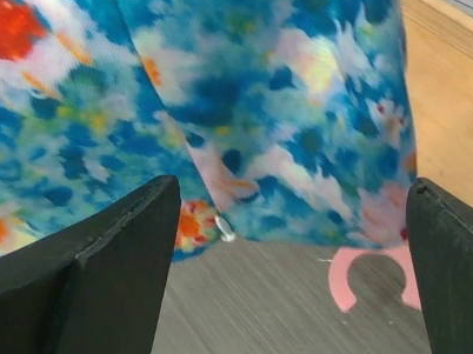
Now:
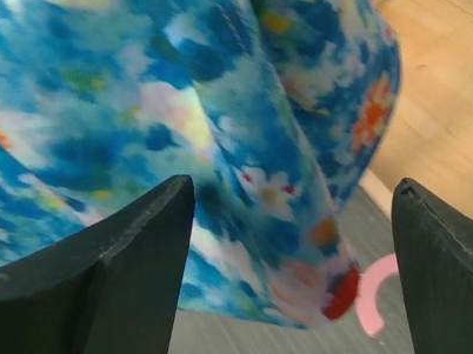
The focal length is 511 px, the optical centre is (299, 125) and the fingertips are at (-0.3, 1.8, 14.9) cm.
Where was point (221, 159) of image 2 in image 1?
[339, 100]
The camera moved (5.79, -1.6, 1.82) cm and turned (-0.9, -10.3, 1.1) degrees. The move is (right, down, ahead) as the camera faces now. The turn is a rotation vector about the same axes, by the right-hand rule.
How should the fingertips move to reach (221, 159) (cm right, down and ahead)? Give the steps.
Match in image 1: (339, 100)
Lens distortion: small
Without the rotation = (339, 100) rotated by (0.9, 10.3, -1.1) degrees = (433, 89)
Disparity in x = 433 - 221 = 212 px
Pixels from centre = 433 - 299 = 134 px
Depth = (focal length × move right - pixels from centre × move ahead) / disparity = (511 × 5.79 - 134 × 1.82) / 212 = (2958.69 - 243.88) / 212 = 2714.81 / 212 = 12.8 cm
Right of the camera = (x - centre x) × depth / focal length = (221 - 299) × 12.8 / 511 = -2.0 cm
Down from the camera = (y - centre y) × depth / focal length = (159 - 125) × 12.8 / 511 = 0.9 cm
From the fingertips = (right, down, depth) - fingertips = (-2.0, 0.9, 12.8) - (-0.3, 1.8, 14.9) = (-1.7, -0.9, -2.1) cm
Would closing now pinch that exact spot? no
